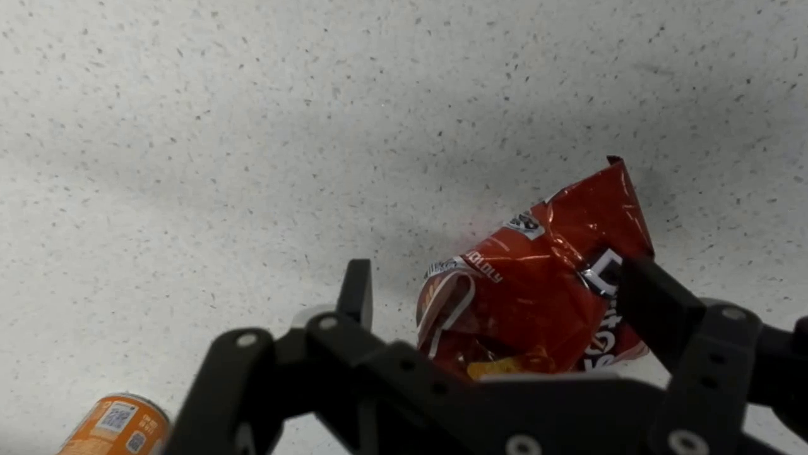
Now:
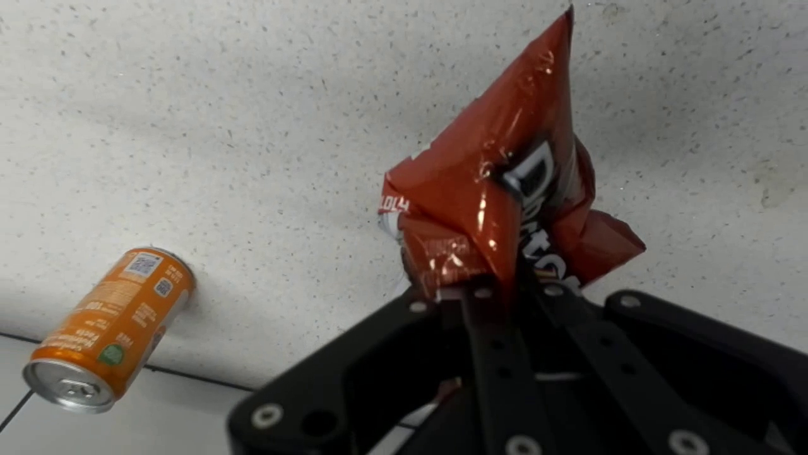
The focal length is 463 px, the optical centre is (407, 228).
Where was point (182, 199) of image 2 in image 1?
[161, 351]
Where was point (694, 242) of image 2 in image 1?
hidden
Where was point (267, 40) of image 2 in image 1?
[252, 220]
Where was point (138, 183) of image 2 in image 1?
[118, 336]
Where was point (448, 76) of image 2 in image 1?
[425, 256]
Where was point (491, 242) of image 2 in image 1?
moved
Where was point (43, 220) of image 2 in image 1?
[18, 365]
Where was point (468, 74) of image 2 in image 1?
[444, 255]
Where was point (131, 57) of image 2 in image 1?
[119, 229]
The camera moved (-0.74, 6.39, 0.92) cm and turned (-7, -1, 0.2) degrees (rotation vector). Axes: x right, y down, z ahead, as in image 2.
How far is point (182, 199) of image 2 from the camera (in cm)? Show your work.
In image 1: (161, 351)
Lens distortion: small
Corrected for the turn = (161, 351) rotated by (7, 1, -0.2) degrees = (177, 292)
Shift in y = 292 - 199 = 93 px
Pixels from centre = 292 - 228 = 64 px
Depth = (focal length · move down - pixels from centre · move ahead) / shift = (463 · 6.39 - 64 · 0.92) / 93 = (2958.57 - 58.88) / 93 = 2899.69 / 93 = 31.2 cm
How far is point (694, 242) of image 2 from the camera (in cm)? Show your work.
In image 1: hidden, so can't triangulate
Estimated depth ≈ 28.5 cm
